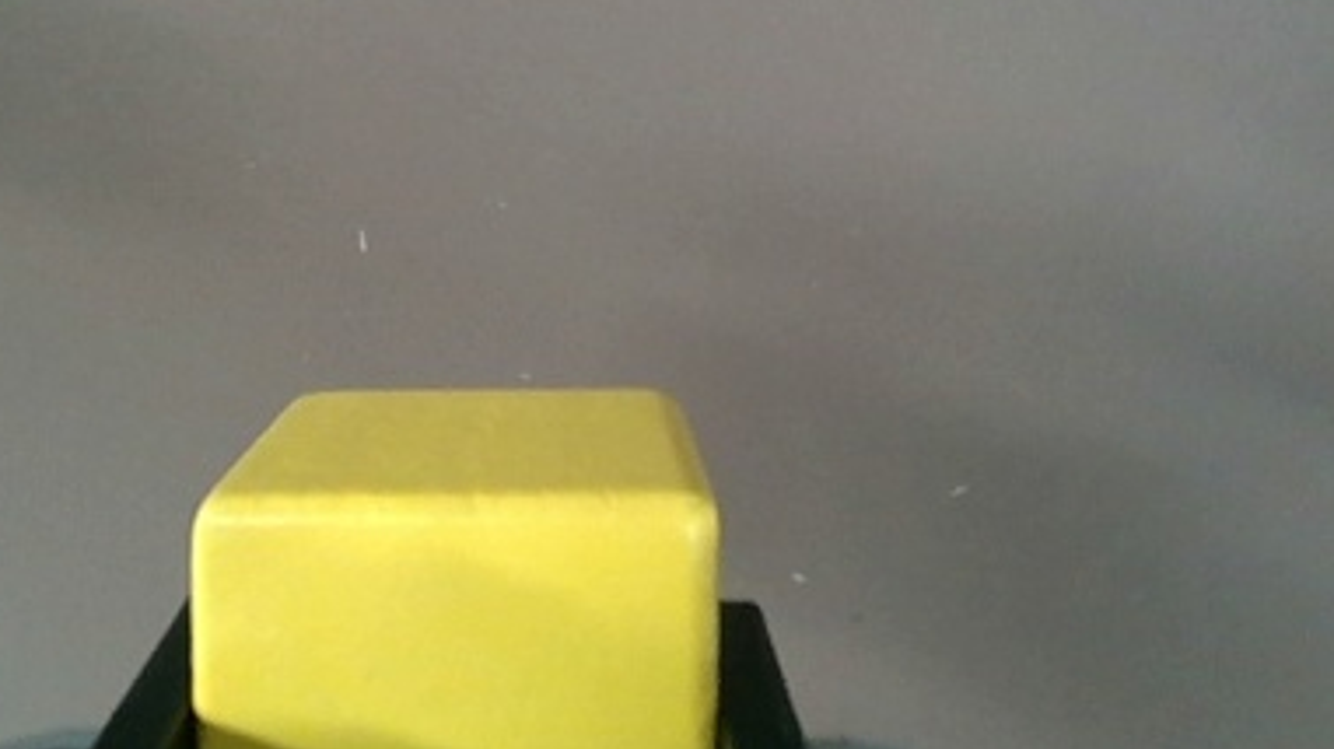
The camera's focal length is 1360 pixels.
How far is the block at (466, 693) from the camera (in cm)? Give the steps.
Real size ≈ 5.0 cm
Edge pixels: (194, 693), (716, 693)
Apparent size = 716 - 194 = 522 px
Depth = focal length * real size / apparent size = 1360 * 5.0 / 522 = 13.0 cm
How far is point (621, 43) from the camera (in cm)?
38.0
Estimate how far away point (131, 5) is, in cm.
39.1
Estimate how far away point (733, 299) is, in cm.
39.4
